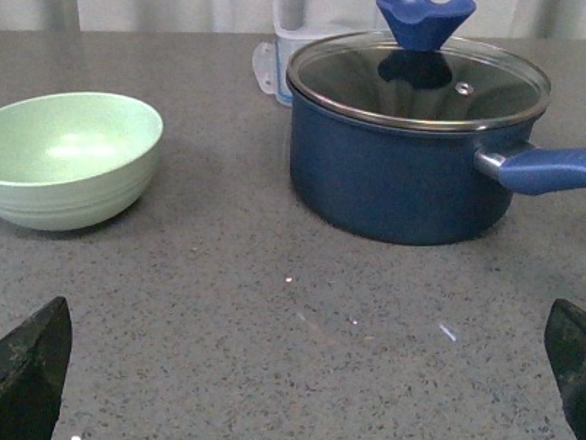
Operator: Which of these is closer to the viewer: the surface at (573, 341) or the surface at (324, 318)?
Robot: surface at (573, 341)
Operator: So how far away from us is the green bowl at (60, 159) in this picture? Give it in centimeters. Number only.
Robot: 41.4
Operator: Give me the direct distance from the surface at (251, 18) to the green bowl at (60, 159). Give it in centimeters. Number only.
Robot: 40.6
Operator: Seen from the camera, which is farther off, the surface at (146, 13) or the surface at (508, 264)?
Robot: surface at (146, 13)
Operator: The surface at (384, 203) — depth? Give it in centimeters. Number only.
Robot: 35.6
